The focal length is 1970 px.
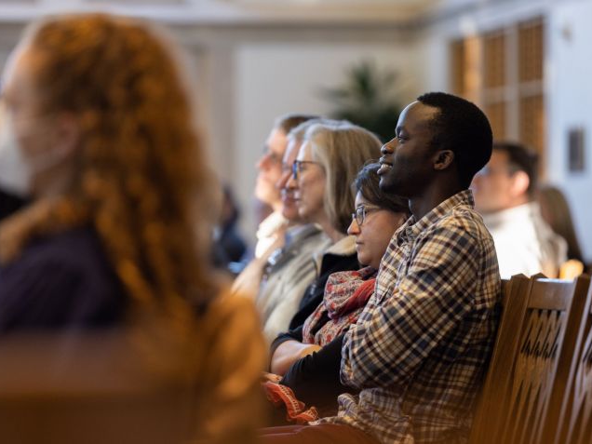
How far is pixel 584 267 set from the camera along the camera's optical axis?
368 inches

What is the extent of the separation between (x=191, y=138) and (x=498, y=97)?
2022 centimetres

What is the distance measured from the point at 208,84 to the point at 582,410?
74.4 feet

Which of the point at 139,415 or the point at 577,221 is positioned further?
the point at 577,221

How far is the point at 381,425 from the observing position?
178 inches

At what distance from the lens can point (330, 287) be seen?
18.5ft

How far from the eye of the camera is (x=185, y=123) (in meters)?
2.73

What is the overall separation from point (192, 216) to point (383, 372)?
1720 mm

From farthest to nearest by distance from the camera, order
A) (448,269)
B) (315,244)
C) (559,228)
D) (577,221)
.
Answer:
1. (577,221)
2. (559,228)
3. (315,244)
4. (448,269)

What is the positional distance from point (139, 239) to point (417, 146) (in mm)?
2200

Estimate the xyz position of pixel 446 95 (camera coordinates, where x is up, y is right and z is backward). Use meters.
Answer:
(0.31, 0.37, -4.80)

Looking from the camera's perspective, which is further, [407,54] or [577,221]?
[407,54]

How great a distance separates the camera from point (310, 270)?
22.4 feet

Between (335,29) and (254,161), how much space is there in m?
2.10

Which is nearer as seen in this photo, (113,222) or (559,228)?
(113,222)

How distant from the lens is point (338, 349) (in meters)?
5.20

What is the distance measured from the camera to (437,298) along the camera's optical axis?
4.31 m

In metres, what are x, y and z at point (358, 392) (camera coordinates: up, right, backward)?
(-0.45, 0.16, -5.16)

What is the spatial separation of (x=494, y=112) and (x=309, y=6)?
164 inches

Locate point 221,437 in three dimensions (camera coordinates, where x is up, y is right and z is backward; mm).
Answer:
(-301, -105, -2760)

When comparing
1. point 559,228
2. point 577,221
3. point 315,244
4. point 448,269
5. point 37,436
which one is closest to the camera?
point 37,436

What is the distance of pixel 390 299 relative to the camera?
4.39m

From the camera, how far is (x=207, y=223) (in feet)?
9.19
